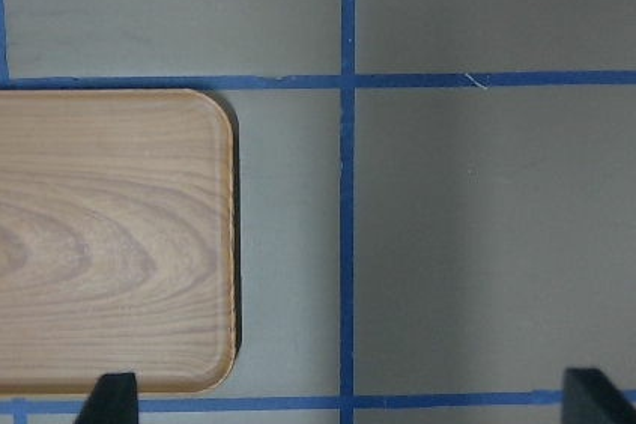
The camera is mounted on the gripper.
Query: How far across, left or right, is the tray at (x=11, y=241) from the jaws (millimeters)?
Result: left 216
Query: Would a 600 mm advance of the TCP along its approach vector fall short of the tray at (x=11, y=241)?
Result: nope
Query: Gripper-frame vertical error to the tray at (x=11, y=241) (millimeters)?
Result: down 55
